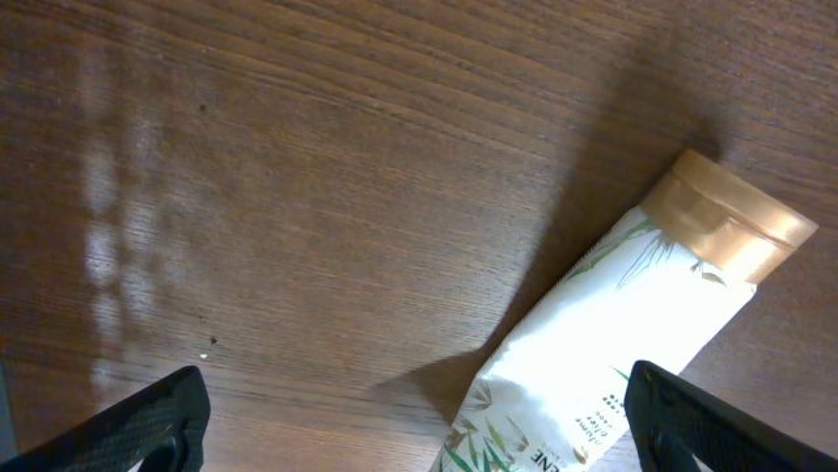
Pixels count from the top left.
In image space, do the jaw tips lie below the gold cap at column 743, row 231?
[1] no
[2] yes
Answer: 2
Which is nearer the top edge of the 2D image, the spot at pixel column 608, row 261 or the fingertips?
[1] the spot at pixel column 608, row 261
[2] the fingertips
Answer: 1
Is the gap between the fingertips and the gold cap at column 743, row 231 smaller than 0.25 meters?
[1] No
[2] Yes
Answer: 2
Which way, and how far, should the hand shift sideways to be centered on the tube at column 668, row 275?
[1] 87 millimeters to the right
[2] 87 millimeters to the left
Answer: 1
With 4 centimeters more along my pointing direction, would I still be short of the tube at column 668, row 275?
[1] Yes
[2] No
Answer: 1
